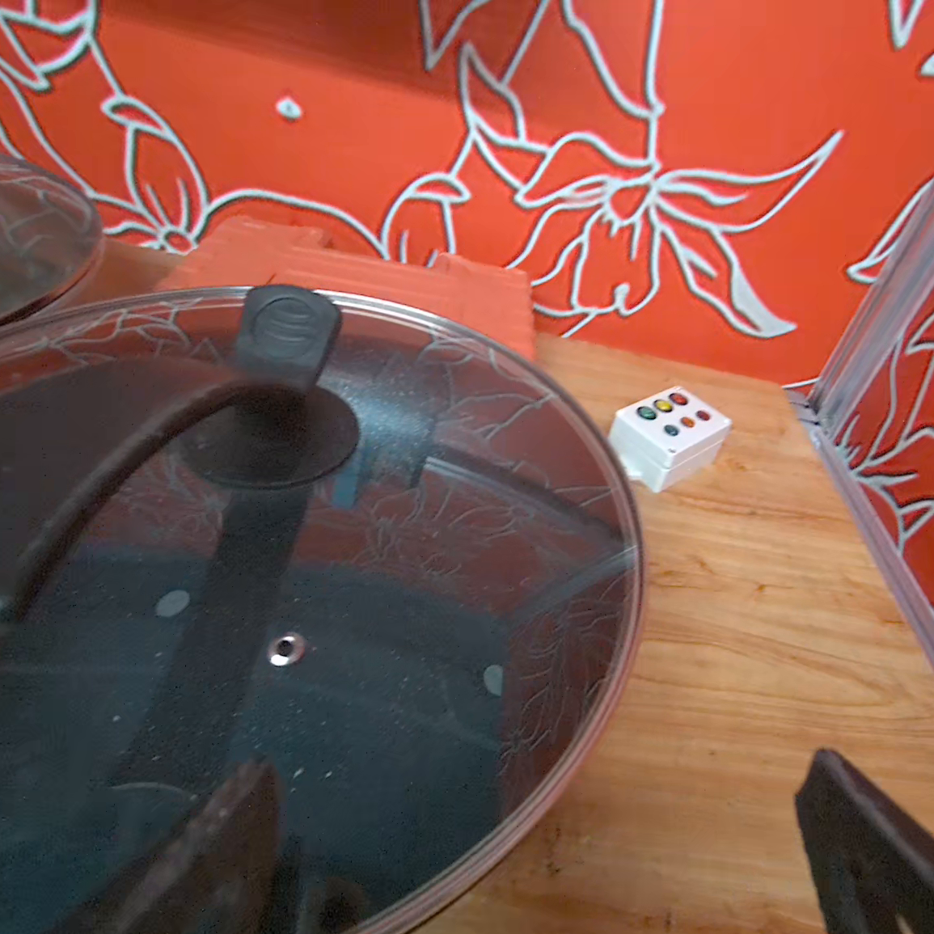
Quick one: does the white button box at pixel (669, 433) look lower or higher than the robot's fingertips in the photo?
In the photo, the white button box at pixel (669, 433) appears higher than the robot's fingertips.
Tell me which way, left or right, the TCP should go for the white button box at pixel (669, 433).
Easy: right.
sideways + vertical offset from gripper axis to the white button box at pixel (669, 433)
Move 0.091 metres right and 0.068 metres down.
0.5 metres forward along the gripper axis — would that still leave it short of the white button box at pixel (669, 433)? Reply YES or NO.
NO.
